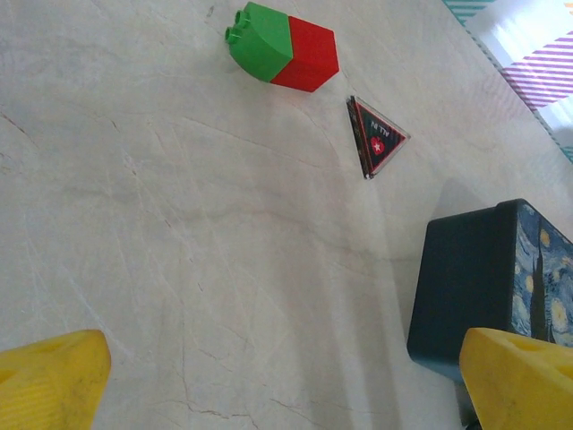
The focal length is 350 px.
Prompt: closer to camera: the spot at (172, 89) or the spot at (448, 147)?
Response: spot at (172, 89)

Prompt: closer to camera: the spot at (322, 399) or the spot at (468, 102)?
Response: spot at (322, 399)

Prompt: closer to camera: the spot at (379, 311) or the red-green block at (285, 55)?
Response: red-green block at (285, 55)

Prompt: closer to camera: the spot at (77, 383) or the spot at (194, 127)?
Response: spot at (77, 383)

Prompt: How far from the red-green block at (285, 55) is the spot at (77, 383) in cm? Just the number.
Response: 20.4

Prompt: Taking depth into account, what's the distance between the spot at (448, 147) and the spot at (322, 399) in cm? Just the number.
Response: 26.8

